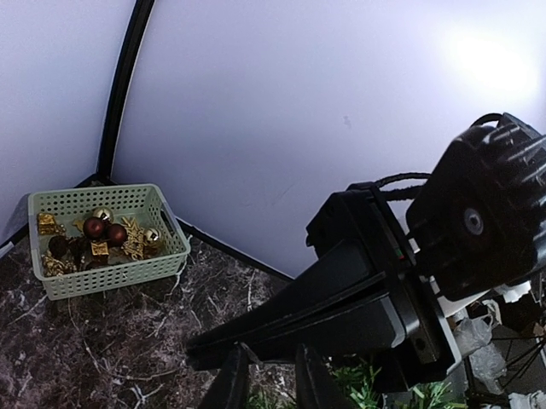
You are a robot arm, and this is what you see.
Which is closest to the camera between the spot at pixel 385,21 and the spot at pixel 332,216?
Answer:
spot at pixel 332,216
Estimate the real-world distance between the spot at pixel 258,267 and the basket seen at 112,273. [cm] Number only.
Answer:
40.7
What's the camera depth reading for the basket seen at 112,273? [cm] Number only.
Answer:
44.6
